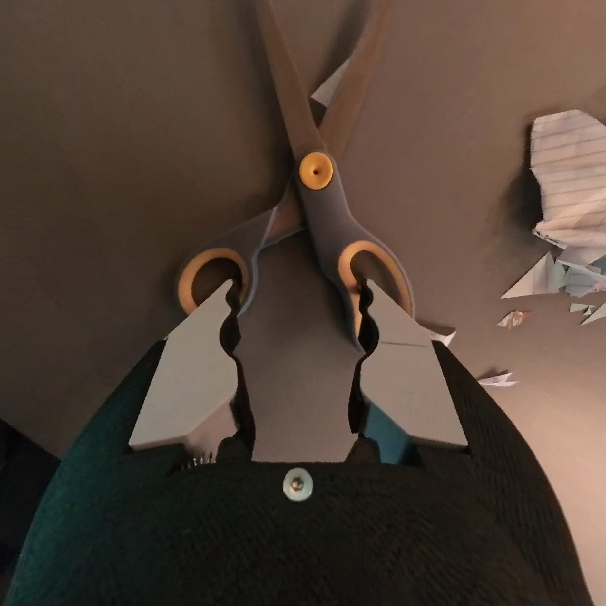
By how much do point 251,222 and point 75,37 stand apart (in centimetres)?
12.3

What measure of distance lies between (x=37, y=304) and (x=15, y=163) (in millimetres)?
78

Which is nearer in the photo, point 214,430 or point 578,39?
point 214,430

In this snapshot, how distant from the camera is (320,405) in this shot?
17.1cm

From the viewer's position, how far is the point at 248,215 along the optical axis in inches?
5.76

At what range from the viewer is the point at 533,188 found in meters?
0.144

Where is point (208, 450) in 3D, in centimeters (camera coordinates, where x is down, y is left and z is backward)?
(3.8, 2.5, -6.7)

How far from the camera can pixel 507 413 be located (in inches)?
6.83

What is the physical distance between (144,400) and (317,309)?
10.4 centimetres

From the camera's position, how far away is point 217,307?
0.355ft

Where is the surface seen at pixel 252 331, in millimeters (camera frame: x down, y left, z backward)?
(18, 32, -160)

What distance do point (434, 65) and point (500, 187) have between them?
0.234ft

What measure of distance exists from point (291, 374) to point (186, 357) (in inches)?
3.64

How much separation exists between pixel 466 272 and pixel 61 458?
29.2cm

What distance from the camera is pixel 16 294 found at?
154mm

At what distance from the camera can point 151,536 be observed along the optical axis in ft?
0.142

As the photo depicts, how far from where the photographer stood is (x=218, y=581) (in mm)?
39

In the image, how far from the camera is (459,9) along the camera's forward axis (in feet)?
0.418

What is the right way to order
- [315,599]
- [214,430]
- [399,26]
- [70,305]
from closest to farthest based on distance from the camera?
[315,599] < [214,430] < [399,26] < [70,305]

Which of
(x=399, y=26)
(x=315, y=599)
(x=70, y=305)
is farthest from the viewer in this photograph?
(x=70, y=305)

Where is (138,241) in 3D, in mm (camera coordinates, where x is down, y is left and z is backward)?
(-35, 95, -149)

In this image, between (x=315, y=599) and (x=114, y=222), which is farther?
(x=114, y=222)

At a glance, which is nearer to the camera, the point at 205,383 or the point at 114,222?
the point at 205,383
